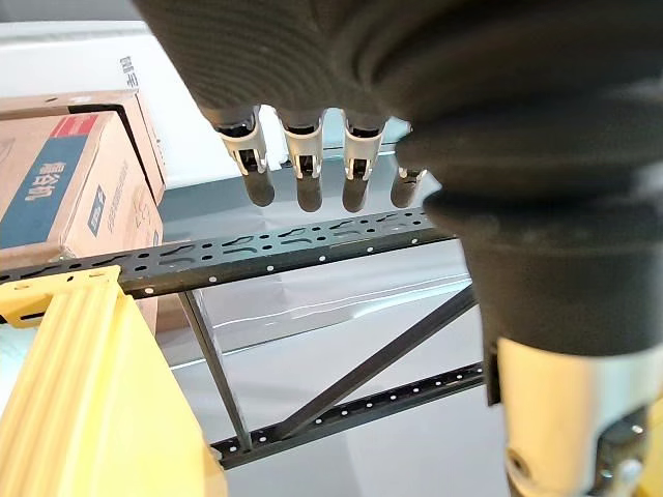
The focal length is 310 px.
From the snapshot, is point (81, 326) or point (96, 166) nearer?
point (81, 326)

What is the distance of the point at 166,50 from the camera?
7.3 cm

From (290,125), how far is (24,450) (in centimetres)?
22.1

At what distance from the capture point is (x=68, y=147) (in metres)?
0.598

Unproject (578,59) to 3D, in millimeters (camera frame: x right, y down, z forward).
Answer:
(31, -27, 41)

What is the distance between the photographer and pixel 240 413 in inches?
20.57

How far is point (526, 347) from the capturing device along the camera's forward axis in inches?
2.48

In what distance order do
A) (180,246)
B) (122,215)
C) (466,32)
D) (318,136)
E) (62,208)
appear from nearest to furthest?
(466,32) → (318,136) → (180,246) → (62,208) → (122,215)

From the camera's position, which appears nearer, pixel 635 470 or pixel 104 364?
pixel 635 470

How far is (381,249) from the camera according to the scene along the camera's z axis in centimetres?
39.6

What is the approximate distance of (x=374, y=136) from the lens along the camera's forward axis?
5.12 inches

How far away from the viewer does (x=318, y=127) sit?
0.440ft

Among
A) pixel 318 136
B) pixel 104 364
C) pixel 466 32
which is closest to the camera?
pixel 466 32

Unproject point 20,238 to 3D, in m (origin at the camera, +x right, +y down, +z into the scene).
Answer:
(-0.427, -0.029, 0.410)

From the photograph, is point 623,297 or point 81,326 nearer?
point 623,297

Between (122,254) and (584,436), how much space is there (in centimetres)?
39.0

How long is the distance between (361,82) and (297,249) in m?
0.302

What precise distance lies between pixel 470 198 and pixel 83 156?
0.752m

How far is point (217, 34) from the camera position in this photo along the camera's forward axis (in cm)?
6.2

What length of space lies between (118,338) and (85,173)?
1.502ft

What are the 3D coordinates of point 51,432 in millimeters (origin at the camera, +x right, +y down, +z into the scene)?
(-163, 97, 173)

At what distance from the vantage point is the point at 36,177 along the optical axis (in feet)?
1.697

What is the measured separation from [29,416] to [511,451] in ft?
0.812
